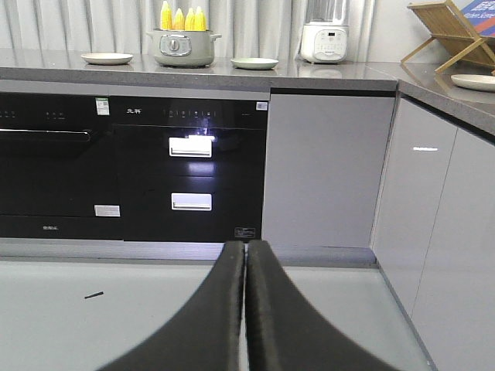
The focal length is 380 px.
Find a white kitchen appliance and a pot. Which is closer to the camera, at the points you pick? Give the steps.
White kitchen appliance: at (326, 30), depth ≈ 171.8 cm
Pot: at (175, 48), depth ≈ 144.2 cm
Comparison: 144.2 < 171.8
Answer: pot
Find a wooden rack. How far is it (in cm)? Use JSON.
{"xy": [445, 22], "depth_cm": 158.2}
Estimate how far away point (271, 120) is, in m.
1.450
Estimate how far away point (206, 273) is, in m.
1.638
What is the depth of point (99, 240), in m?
1.669
